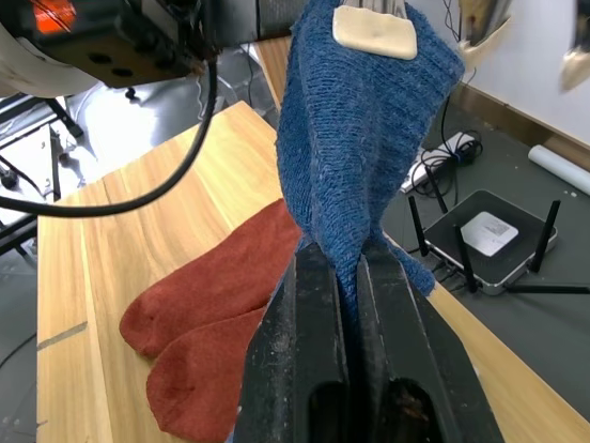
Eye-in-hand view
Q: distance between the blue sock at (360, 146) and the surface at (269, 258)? 256 mm
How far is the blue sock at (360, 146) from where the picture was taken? 90 mm
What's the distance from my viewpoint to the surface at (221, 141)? 485 mm
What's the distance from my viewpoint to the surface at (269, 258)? 339 mm
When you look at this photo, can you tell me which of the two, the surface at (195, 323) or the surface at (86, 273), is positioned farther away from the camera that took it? The surface at (86, 273)
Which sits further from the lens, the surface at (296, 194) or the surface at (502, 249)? The surface at (502, 249)
